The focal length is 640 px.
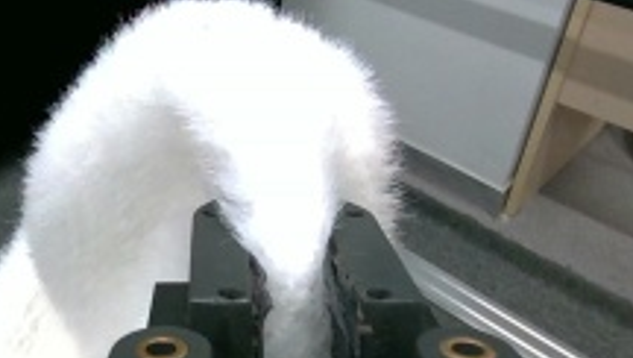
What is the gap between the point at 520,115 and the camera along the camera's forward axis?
145.1cm

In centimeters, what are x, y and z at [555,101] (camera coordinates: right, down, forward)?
(48.4, -15.8, 140.4)

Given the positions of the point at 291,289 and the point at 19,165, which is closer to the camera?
the point at 291,289

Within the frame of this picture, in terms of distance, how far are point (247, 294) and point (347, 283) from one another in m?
0.01

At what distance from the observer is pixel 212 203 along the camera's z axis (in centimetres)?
11.4

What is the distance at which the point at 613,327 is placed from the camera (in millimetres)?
1346

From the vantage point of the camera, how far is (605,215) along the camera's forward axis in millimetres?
1610

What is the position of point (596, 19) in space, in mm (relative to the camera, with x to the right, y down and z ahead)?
(517, -298, 1293)

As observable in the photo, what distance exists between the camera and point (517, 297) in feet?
4.56

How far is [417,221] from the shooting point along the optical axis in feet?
5.12

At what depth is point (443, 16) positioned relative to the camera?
4.778 ft

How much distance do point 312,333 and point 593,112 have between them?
1.40m

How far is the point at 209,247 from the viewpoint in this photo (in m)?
0.09

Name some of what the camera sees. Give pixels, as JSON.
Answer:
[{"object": "beanie", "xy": [221, 151]}]

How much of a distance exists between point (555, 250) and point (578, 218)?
143 mm

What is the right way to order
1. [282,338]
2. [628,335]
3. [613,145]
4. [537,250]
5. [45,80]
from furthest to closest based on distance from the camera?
[613,145], [45,80], [537,250], [628,335], [282,338]

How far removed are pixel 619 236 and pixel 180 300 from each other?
5.363 ft

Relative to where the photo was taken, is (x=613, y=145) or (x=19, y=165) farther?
(x=613, y=145)
